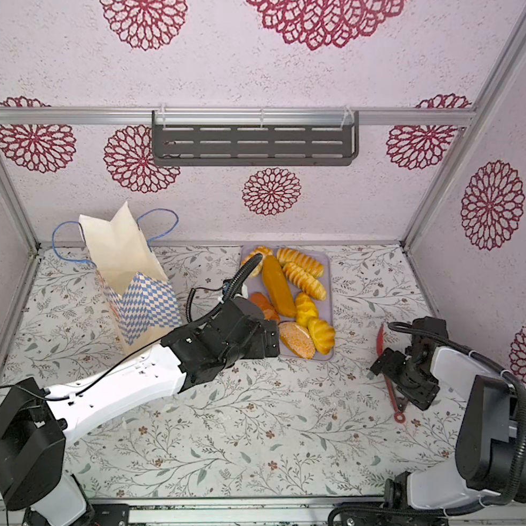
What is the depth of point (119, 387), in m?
0.493
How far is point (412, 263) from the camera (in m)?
1.260
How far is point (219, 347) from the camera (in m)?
0.600
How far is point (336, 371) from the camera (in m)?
0.969
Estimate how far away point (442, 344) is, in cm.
67.1
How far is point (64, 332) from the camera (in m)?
1.036
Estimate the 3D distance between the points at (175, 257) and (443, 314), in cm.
79.0
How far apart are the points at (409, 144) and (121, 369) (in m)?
0.951
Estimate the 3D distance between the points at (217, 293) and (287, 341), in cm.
24.8
